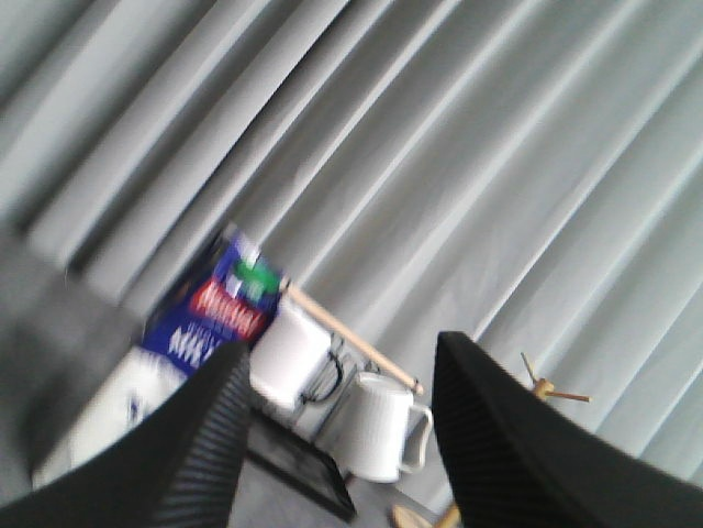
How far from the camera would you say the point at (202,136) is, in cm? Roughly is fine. The camera is 74 cm from the point at (202,136).
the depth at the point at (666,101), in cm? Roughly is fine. Somewhere near 94 cm.
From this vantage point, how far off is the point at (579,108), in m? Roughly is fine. 0.89 m or so.
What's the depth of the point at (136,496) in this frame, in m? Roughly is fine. The point at (136,496) sits about 0.07 m away.
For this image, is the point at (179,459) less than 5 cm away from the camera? no
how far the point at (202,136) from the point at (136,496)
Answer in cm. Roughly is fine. It comes to 72 cm.
